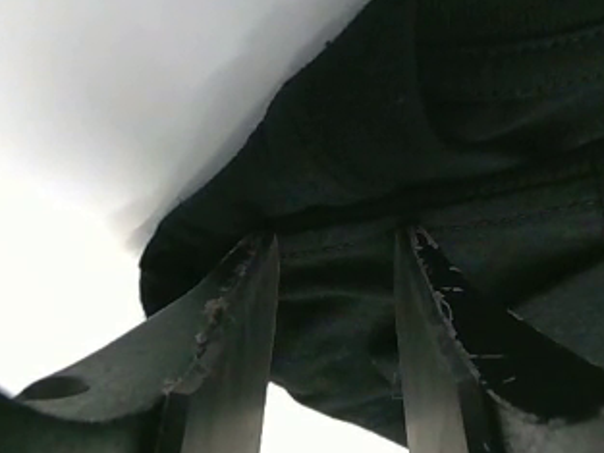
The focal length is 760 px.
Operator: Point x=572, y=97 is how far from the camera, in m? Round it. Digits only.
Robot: 0.13
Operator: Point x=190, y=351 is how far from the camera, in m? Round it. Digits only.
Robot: 0.09
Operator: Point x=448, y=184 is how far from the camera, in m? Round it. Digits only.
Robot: 0.15
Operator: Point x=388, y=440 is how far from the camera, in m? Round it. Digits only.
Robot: 0.21
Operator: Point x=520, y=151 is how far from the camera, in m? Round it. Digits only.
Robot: 0.14
